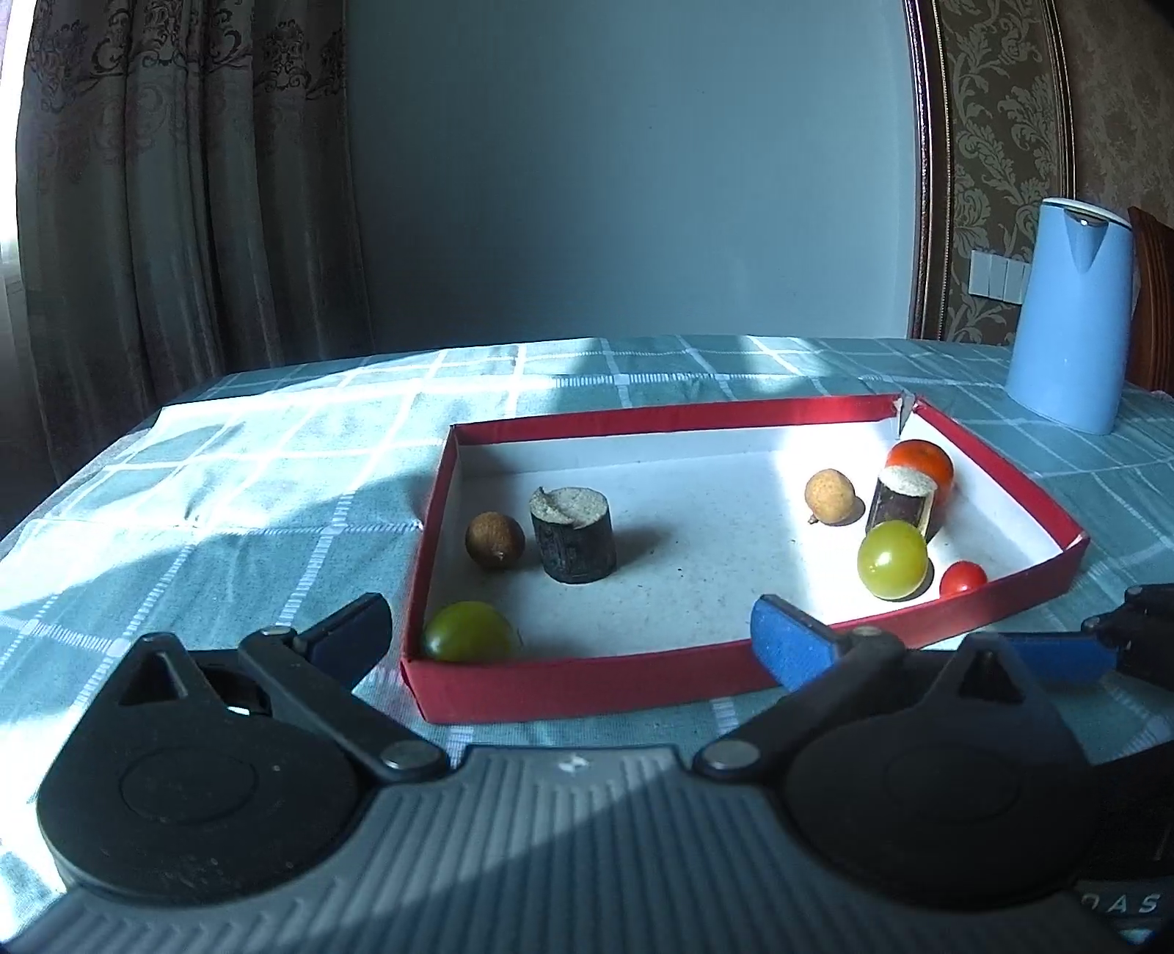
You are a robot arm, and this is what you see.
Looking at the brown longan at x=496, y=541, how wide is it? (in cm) 2.6 centimetres
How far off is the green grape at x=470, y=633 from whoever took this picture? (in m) 0.166 metres
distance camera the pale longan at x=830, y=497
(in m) 0.255 metres
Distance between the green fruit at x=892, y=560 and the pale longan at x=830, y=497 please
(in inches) 2.5 inches
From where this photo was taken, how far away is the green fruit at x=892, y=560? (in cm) 19.5 centimetres
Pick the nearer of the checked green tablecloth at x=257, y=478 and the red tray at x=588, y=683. The red tray
